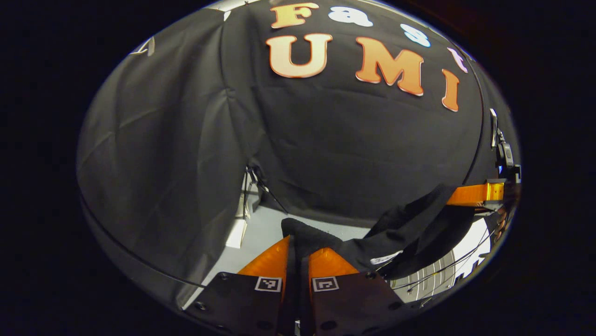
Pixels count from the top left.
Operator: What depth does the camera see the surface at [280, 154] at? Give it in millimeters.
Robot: Looks like 914 mm.
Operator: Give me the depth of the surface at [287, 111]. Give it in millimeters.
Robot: Around 716 mm.
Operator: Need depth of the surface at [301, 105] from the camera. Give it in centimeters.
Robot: It's roughly 67.4 cm from the lens.
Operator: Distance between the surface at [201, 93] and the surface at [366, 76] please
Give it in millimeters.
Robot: They're about 801 mm apart.
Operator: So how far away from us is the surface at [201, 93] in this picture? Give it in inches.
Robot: Its depth is about 21.2 in.
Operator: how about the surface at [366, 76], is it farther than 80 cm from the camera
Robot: No.
